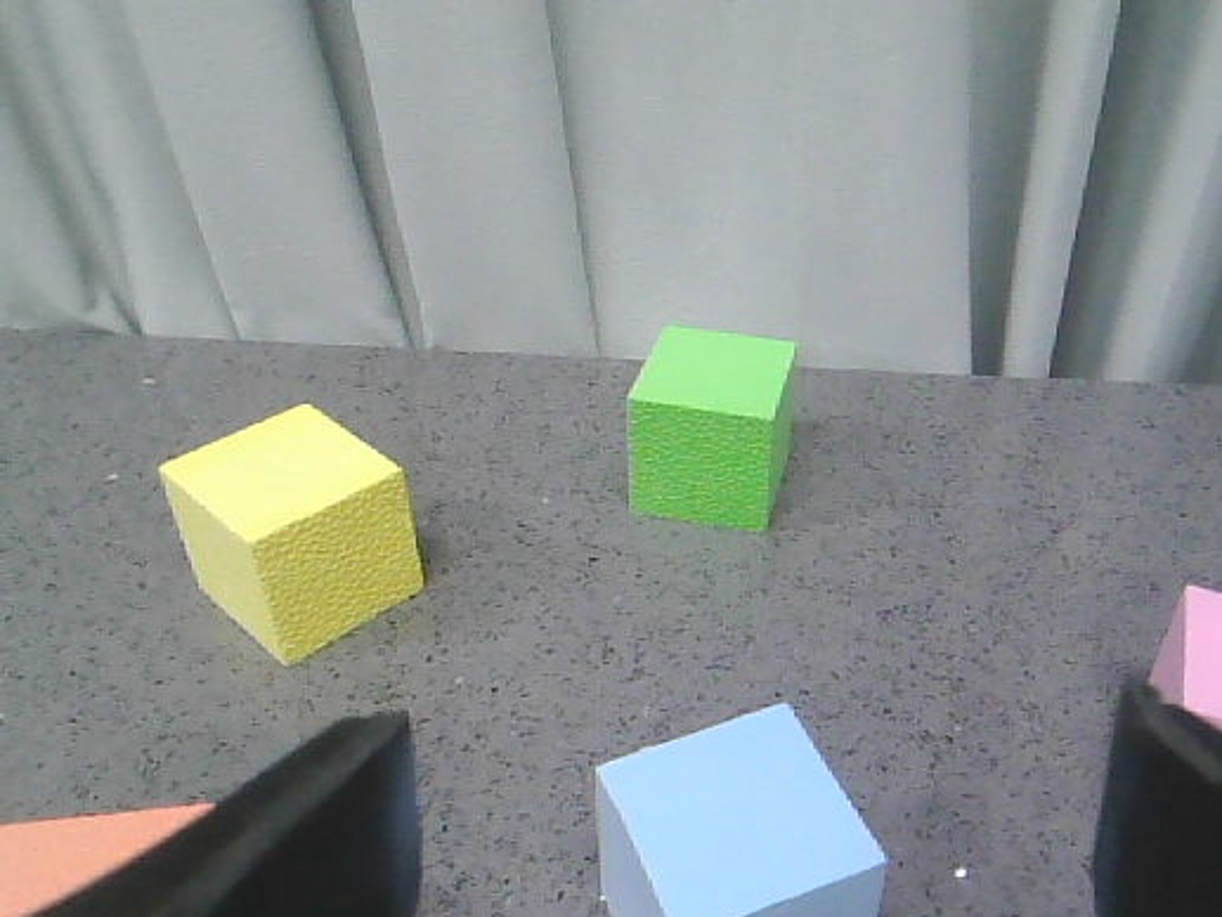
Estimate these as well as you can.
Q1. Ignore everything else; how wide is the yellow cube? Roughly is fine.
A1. 9 cm

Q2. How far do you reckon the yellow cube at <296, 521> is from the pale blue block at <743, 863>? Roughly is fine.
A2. 20 cm

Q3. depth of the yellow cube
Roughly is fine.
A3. 40 cm

